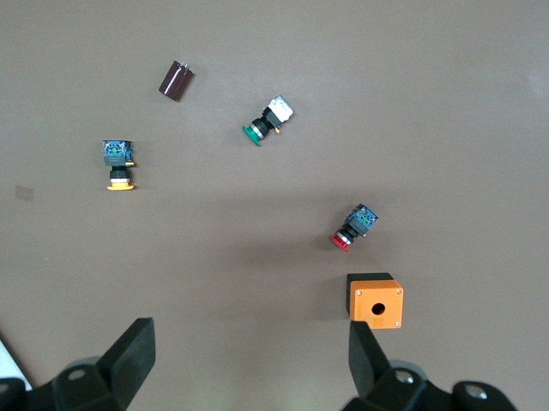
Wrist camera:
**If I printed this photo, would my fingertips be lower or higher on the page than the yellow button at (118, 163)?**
Lower.

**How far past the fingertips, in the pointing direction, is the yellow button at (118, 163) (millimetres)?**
362 mm.

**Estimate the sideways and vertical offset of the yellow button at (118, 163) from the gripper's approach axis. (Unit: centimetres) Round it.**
Left by 23 cm / up by 9 cm.

